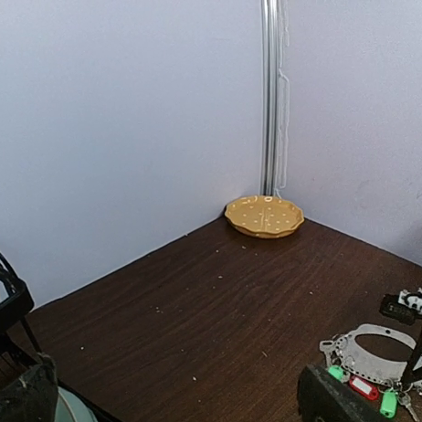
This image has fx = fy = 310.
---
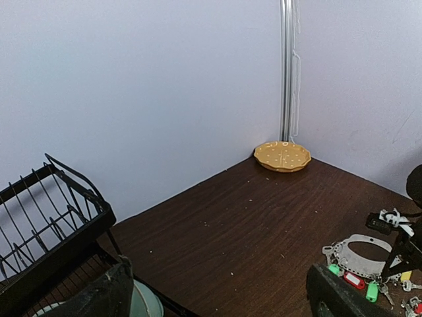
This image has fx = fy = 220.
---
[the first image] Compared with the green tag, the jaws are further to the left in the image.
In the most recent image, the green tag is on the right.
